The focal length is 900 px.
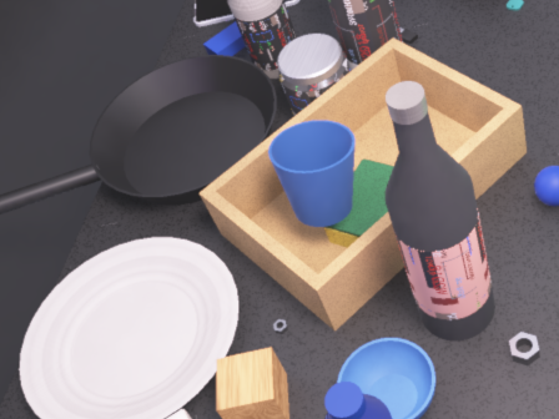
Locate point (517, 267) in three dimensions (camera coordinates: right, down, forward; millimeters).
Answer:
(242, 60, 900)

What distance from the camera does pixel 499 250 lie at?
0.92m

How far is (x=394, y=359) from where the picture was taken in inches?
33.88

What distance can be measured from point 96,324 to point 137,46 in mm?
719

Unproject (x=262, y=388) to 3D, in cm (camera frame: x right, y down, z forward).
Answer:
(-1.5, 16.4, 83.6)

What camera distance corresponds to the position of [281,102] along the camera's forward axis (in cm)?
115.5

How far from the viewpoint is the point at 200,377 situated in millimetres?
908

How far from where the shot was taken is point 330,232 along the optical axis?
0.96 m

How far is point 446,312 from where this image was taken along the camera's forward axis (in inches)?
32.68

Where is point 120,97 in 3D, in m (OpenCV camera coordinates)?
(-0.205, -0.145, 1.183)

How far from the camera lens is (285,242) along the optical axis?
3.294ft

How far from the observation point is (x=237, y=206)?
40.00 inches

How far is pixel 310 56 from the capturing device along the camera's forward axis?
1.05 metres
